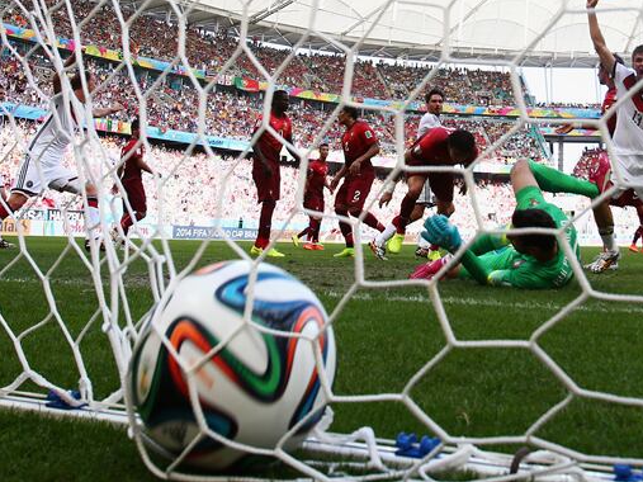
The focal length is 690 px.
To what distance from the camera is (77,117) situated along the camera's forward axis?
248 centimetres

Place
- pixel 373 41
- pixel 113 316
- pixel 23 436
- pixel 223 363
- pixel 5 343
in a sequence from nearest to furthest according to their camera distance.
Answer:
pixel 223 363 < pixel 23 436 < pixel 113 316 < pixel 5 343 < pixel 373 41

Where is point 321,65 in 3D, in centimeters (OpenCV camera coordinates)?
(-1, -951, 3735)

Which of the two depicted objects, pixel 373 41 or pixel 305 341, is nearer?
pixel 305 341

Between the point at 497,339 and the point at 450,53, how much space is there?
63.8 inches

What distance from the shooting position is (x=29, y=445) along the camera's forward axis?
1670mm

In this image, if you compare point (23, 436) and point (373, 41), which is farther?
point (373, 41)

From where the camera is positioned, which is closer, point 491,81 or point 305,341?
point 305,341

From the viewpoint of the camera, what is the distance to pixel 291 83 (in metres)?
34.1

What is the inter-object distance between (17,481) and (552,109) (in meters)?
42.8

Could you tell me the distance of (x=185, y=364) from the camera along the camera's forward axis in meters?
1.48

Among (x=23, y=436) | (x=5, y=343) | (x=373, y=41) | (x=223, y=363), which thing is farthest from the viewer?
(x=373, y=41)

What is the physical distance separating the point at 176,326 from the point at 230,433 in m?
0.26

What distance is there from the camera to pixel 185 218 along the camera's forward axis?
2054cm

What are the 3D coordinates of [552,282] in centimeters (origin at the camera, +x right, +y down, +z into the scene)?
(156, 28, 471)

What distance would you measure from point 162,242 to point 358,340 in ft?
3.83

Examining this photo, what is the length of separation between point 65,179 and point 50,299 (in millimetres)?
4373

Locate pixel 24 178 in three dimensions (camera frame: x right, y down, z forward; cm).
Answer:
(-270, -57, 620)

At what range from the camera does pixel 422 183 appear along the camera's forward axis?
750 centimetres

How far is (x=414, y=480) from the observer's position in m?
1.47

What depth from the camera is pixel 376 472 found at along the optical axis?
156 cm

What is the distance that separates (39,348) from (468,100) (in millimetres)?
39171

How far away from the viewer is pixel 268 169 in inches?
286
